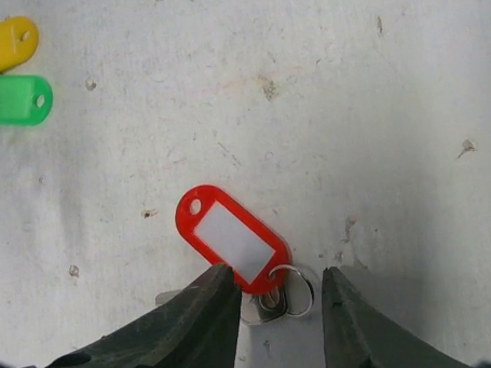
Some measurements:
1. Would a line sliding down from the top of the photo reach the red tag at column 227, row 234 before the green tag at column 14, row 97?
no
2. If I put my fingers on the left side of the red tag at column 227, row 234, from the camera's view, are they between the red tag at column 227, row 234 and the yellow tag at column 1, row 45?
yes
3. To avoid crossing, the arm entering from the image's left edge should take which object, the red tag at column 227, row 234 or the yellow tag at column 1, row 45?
the yellow tag
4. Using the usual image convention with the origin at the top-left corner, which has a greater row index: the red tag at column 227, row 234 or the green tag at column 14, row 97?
the red tag
